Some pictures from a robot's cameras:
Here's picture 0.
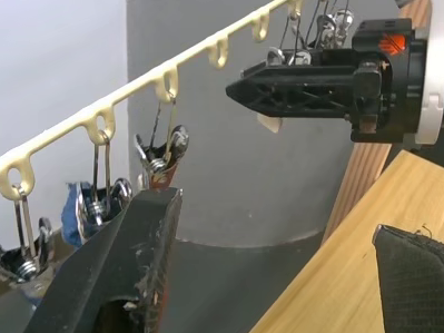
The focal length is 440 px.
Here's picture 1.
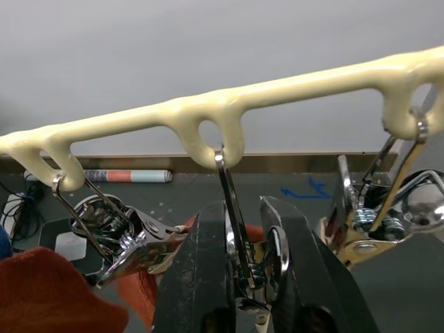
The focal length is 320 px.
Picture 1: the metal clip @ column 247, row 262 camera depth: 4 inches
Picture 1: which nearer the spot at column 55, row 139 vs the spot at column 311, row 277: The spot at column 311, row 277
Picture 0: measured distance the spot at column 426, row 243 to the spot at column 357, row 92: 6 inches
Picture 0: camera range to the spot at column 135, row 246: 3 inches
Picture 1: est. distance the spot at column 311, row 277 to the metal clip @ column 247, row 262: 1 inch
